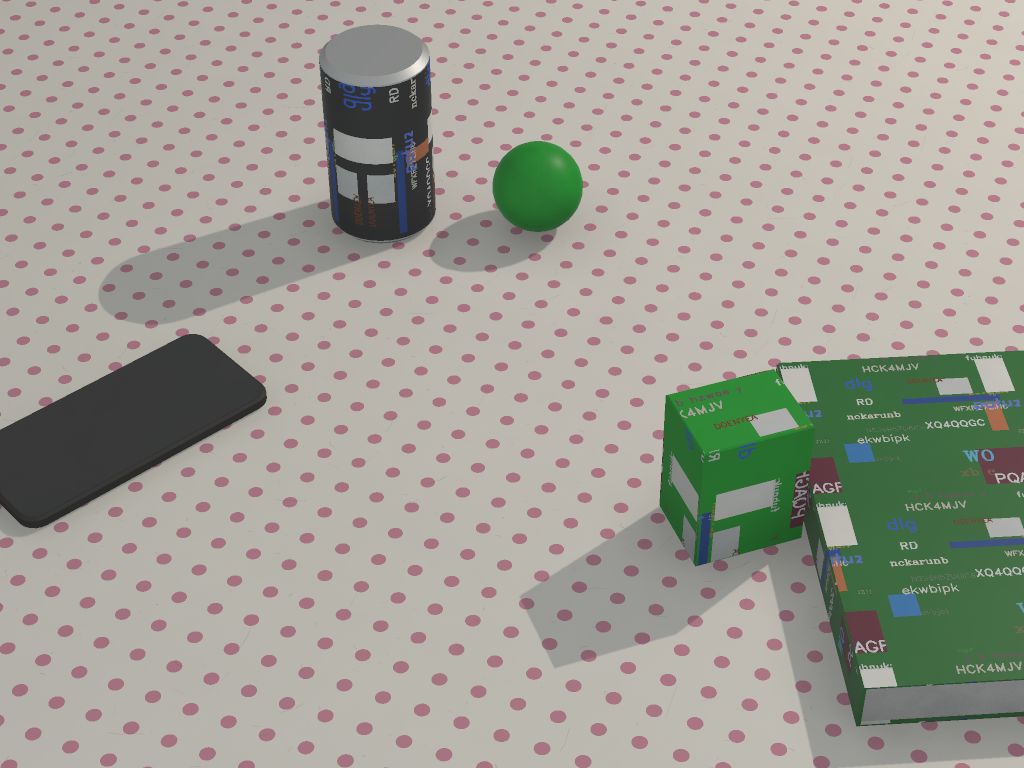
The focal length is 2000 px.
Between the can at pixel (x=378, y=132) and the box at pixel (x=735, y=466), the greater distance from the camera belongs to the can.
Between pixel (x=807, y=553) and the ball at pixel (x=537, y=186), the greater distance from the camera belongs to the ball at pixel (x=537, y=186).
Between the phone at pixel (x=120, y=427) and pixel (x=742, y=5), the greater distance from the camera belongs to pixel (x=742, y=5).
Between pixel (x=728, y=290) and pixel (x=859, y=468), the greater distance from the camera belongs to pixel (x=728, y=290).
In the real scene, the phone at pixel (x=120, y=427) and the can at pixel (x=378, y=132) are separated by 24 centimetres, point to point.
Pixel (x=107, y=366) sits 116 centimetres from the camera.
